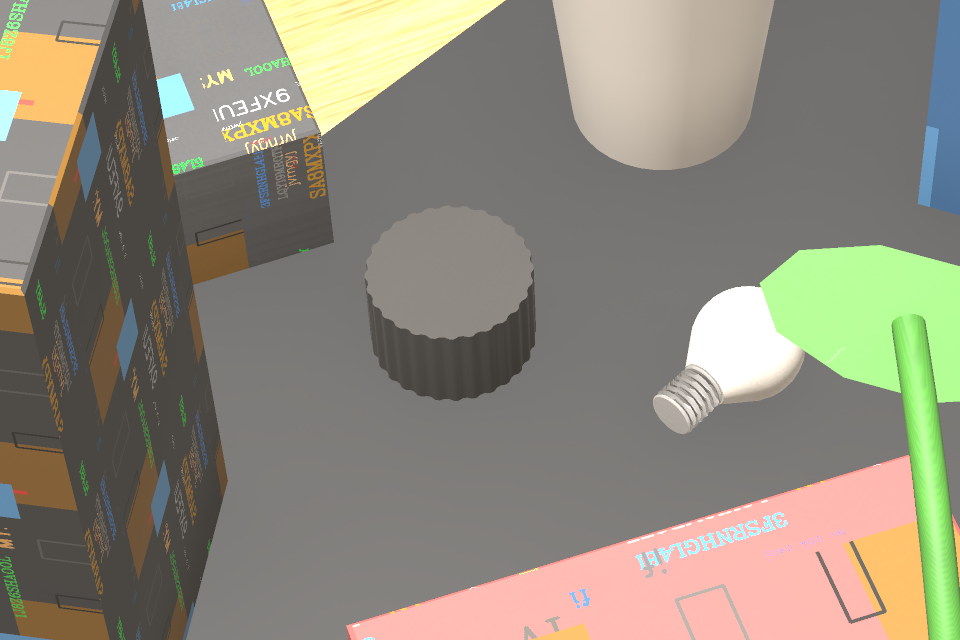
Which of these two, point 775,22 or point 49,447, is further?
point 775,22

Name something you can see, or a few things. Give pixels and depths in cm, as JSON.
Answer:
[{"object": "cap", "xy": [451, 302], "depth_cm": 75.9}]

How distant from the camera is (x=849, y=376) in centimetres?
37.6

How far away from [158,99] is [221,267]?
148mm

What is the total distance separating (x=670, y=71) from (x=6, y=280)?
0.250 meters

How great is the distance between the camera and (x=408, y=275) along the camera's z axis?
0.765m

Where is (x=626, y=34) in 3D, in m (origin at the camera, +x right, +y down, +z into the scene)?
(0.035, -0.068, 0.767)

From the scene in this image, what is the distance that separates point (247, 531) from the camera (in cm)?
75.2

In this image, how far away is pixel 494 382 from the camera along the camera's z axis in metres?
0.771

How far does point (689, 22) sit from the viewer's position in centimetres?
76.0

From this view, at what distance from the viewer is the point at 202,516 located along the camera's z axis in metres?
0.737

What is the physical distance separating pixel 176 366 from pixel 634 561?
195 millimetres

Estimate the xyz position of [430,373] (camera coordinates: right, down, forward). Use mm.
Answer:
(-12, 13, 766)

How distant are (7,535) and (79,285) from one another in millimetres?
60

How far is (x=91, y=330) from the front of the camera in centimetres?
61.7

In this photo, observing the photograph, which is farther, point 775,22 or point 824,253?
point 775,22

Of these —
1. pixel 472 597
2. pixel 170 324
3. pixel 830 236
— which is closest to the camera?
pixel 472 597

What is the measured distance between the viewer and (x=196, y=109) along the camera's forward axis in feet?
2.536
